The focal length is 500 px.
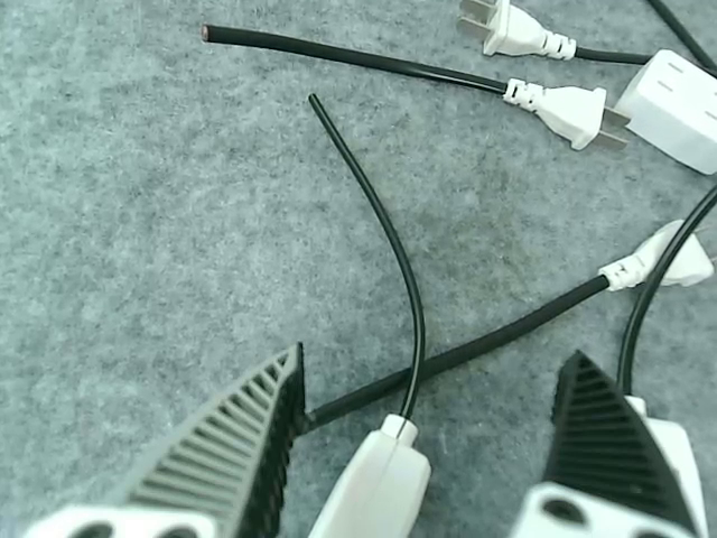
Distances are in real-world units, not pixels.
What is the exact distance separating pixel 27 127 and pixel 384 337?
14.6 centimetres

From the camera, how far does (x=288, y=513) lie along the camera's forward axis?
15.1cm

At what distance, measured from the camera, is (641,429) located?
9.3 centimetres

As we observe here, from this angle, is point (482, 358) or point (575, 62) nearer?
point (482, 358)

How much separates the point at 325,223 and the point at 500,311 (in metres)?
0.070

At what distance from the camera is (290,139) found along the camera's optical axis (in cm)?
19.3

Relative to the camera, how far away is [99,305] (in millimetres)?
162

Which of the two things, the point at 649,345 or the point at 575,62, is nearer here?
the point at 649,345

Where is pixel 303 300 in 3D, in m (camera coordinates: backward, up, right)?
(-0.172, -0.011, -0.018)

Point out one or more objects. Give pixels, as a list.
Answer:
- black cord [471, 341]

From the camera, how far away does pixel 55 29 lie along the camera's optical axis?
19.3 cm

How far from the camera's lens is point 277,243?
178 millimetres

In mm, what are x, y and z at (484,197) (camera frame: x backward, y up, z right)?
(-196, 28, 49)

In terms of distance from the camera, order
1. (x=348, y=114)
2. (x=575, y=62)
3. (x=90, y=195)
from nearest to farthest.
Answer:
(x=90, y=195) → (x=348, y=114) → (x=575, y=62)

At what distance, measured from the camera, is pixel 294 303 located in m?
0.172

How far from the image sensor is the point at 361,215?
186mm
